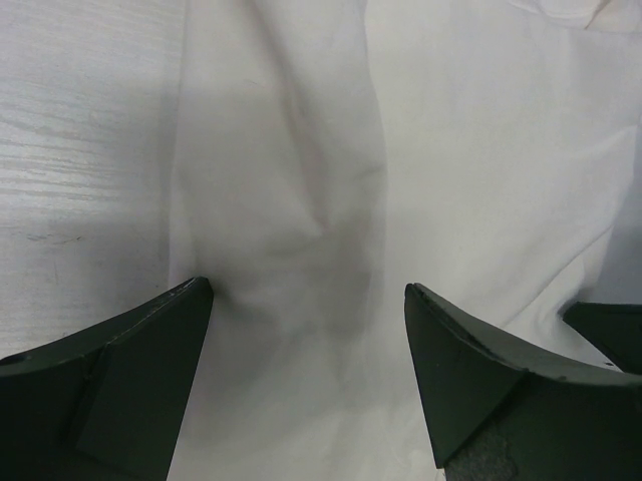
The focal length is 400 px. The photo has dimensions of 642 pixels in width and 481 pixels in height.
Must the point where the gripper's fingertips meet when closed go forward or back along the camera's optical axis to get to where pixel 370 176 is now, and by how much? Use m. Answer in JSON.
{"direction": "forward", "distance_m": 0.020}

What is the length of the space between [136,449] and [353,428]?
4.57 inches

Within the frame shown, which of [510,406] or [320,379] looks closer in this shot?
[510,406]

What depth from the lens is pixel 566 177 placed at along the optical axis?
21.7cm

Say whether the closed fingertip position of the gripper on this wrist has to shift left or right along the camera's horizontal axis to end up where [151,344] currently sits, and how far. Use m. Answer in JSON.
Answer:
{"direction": "left", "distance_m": 0.038}

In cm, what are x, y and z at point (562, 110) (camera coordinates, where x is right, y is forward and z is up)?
(13.3, 21.3, 7.3)

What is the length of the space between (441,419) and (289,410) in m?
0.09

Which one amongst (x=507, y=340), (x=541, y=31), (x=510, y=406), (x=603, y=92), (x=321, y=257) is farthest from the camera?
(x=603, y=92)

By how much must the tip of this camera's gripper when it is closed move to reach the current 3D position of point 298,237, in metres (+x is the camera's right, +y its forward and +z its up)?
(-0.003, 0.011, 0.020)

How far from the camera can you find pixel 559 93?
0.21 meters

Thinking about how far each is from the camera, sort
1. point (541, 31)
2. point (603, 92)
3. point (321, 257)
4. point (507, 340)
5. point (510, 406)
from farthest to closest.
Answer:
1. point (603, 92)
2. point (541, 31)
3. point (321, 257)
4. point (507, 340)
5. point (510, 406)

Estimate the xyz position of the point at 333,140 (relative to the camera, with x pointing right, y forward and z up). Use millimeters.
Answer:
(6, 159, 42)

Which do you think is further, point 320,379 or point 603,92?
point 603,92

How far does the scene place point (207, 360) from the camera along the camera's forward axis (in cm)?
15.8

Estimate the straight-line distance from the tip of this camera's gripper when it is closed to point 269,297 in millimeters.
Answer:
18

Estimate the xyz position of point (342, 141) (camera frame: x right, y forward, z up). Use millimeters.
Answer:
(10, 162, 42)

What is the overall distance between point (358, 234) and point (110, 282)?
98 mm

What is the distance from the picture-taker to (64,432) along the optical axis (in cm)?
6.7

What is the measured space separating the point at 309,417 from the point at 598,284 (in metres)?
0.21

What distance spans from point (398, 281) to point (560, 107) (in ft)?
0.44

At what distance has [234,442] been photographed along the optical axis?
0.17 meters

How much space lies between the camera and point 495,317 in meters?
0.21

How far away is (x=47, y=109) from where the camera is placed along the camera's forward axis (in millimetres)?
126

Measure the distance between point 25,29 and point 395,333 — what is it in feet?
0.59

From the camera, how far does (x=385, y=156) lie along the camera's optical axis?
0.17 metres

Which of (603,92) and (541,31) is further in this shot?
(603,92)

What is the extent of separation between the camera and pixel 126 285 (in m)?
0.14
